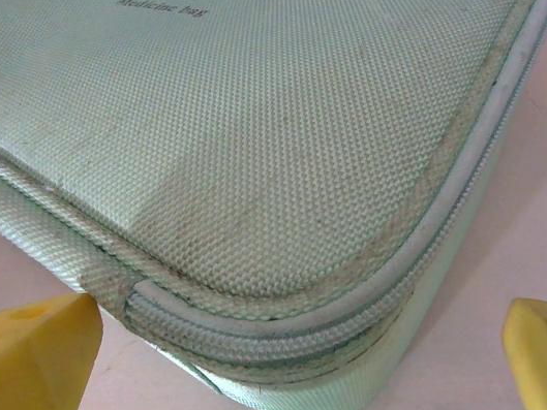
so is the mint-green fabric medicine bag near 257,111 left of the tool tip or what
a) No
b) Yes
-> b
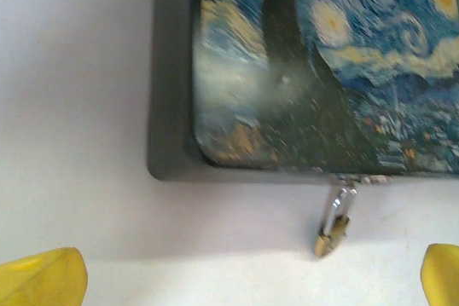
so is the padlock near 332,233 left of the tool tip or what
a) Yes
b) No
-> b
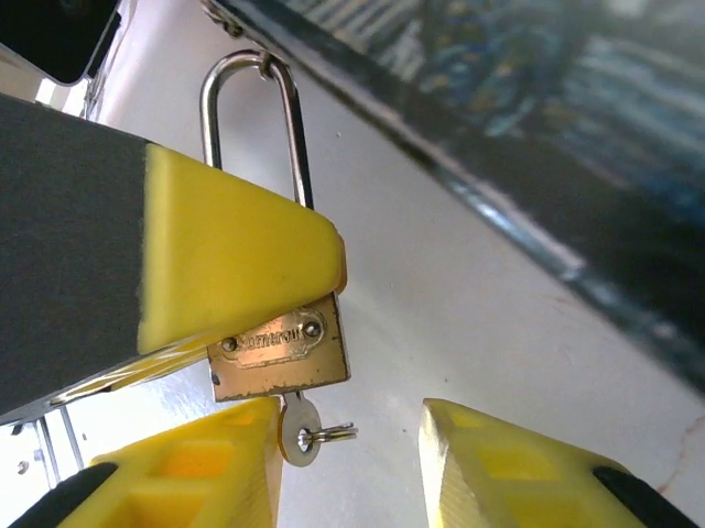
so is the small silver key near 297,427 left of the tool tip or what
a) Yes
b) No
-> a
